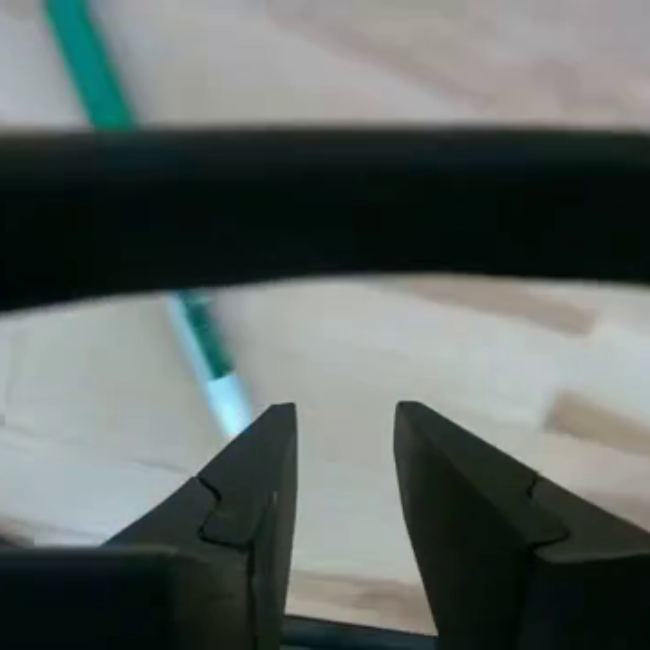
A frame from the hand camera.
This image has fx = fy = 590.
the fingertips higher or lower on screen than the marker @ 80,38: lower
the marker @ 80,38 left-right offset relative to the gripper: 2.5 inches left
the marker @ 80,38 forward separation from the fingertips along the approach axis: 2.5 inches
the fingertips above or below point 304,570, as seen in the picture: above
